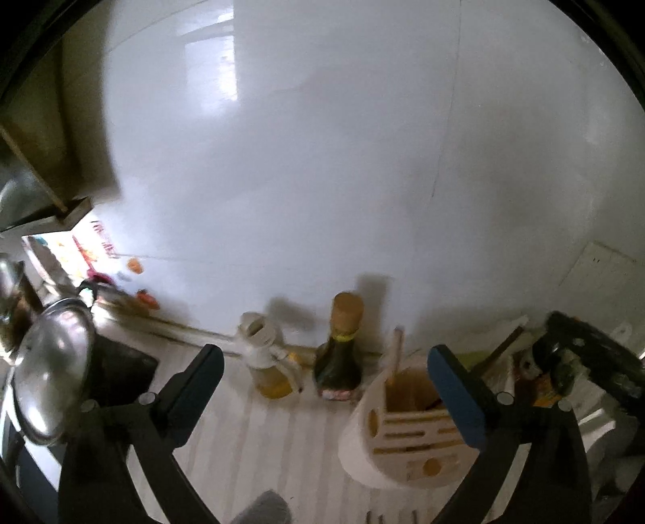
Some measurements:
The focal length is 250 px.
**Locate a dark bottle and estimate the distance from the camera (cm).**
(x=341, y=350), 27.6cm

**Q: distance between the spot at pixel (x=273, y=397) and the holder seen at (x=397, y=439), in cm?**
25.5cm

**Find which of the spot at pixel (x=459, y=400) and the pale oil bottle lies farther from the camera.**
the pale oil bottle

